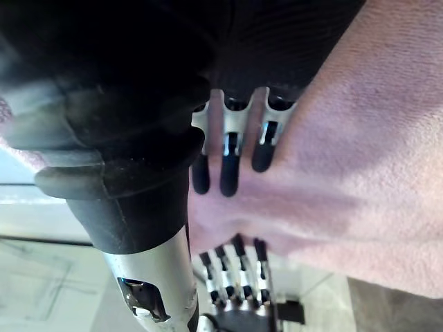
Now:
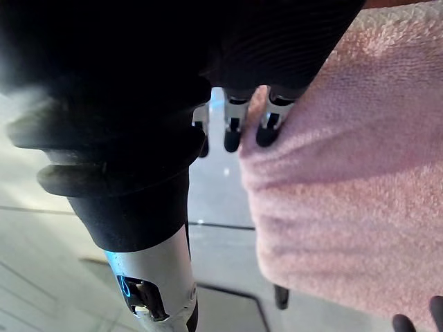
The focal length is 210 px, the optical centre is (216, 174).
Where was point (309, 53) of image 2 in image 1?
on the gripper
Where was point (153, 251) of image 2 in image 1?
on the gripper
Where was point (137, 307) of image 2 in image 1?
on the gripper
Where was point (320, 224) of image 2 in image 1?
hidden
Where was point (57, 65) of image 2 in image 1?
on the gripper
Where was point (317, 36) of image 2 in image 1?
on the gripper
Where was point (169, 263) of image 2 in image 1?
on the gripper
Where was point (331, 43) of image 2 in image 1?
on the gripper
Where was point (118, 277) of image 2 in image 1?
on the gripper
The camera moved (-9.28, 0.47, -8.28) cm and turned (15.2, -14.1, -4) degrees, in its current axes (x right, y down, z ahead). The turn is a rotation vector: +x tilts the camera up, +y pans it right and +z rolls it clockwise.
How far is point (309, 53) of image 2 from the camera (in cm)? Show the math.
Same point in image 1: it moves with the camera, so can't triangulate
Estimated depth ≈ 7.2 cm
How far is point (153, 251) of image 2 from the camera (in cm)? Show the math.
Same point in image 1: it moves with the camera, so can't triangulate
Estimated depth ≈ 6.5 cm
